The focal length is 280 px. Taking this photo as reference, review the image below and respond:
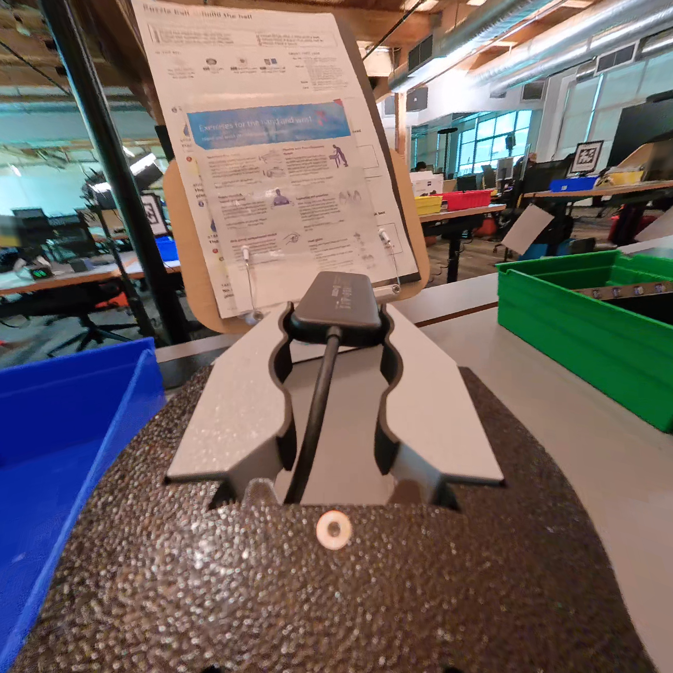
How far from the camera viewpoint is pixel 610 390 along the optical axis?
30.9cm

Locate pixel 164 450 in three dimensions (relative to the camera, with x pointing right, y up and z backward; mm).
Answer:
(-41, -27, -67)

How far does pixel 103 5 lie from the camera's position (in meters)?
2.908

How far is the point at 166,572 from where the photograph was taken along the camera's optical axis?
0.045 meters

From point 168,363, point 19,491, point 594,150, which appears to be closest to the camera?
point 19,491

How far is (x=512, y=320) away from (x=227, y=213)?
454mm

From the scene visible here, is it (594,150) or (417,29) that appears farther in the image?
(417,29)

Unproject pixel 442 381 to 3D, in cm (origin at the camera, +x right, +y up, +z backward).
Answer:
(3.3, -1.4, -8.8)

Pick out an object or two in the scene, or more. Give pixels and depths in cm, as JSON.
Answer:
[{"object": "blue bin", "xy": [65, 419], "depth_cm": 31.4}, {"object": "green bin", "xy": [582, 327], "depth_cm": 32.6}]

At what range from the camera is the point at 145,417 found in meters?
0.260

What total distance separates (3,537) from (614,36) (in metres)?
7.909

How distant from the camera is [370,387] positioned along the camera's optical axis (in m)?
0.371

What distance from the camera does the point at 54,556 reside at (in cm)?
12.1

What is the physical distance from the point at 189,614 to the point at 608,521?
0.950 feet

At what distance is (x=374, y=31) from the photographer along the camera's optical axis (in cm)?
442.7

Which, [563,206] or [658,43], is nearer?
[563,206]

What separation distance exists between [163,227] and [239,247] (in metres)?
1.861

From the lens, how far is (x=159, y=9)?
0.375 meters
